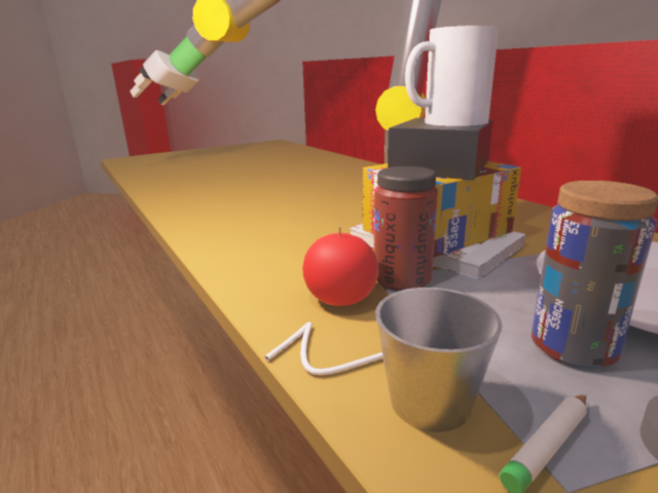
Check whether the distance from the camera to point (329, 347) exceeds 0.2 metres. Yes
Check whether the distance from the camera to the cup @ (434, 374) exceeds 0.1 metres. Yes
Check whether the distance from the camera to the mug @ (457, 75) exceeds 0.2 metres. Yes
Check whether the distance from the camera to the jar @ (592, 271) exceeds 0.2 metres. Yes
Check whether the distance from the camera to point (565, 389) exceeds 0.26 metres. Yes
